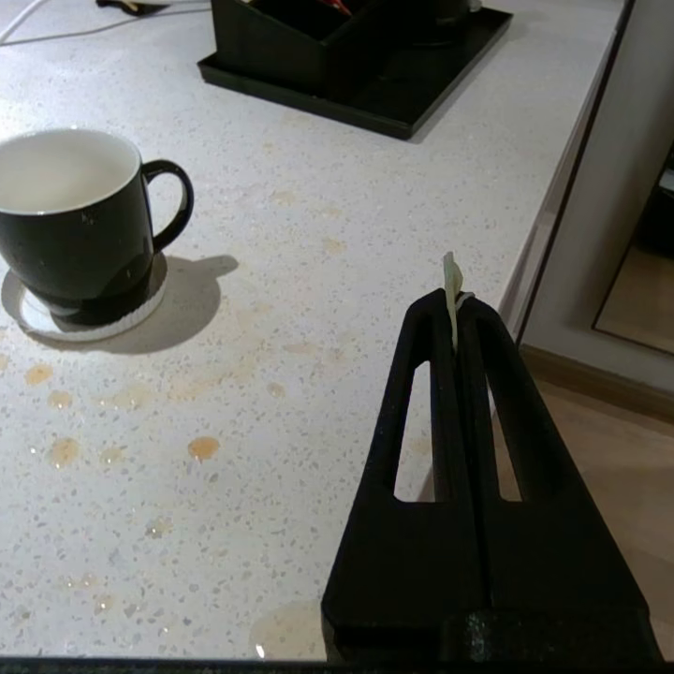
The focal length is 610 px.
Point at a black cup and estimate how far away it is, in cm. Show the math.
Pixel: (58, 181)
Opposite edges: (30, 290), (108, 134)
Size in the image = √((108 - 30)² + (290 - 134)²) = 174 px
Physical size ≈ 10.5 cm
Distance from the camera = focal length · physical size / size in the image = 610 · 10.5 / 174 = 36.8 cm
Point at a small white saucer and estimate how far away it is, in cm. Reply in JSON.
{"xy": [25, 307], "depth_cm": 39.4}
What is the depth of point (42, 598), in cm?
27.9
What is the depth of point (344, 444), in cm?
34.7
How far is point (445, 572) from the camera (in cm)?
7.2
